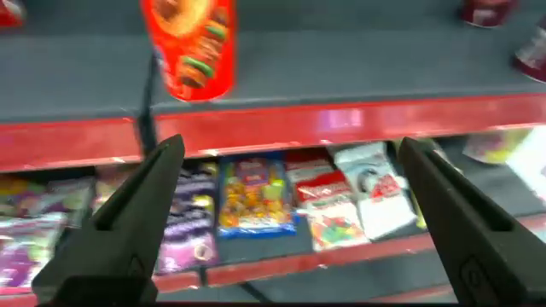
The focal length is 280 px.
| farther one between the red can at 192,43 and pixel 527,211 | pixel 527,211 |
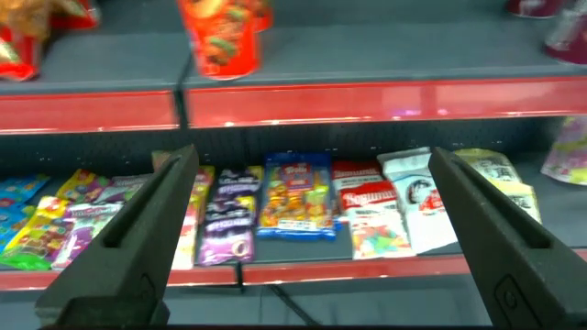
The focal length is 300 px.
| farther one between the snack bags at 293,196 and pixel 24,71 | the snack bags at 293,196 |
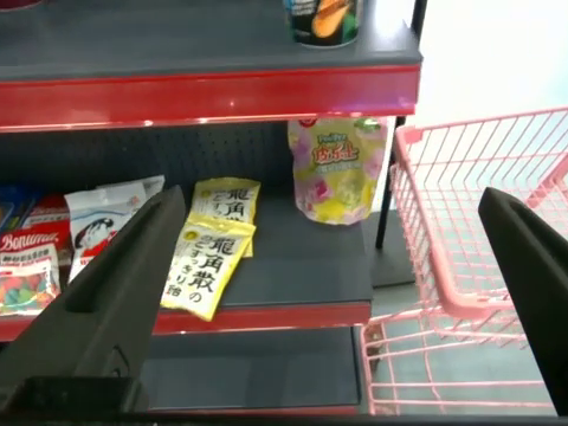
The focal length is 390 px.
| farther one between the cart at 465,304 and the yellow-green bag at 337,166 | the yellow-green bag |
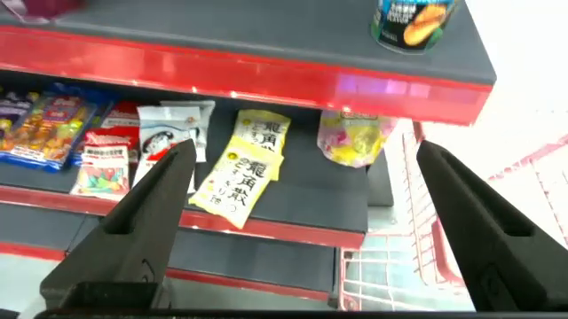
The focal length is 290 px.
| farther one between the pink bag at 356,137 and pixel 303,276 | pixel 303,276 |
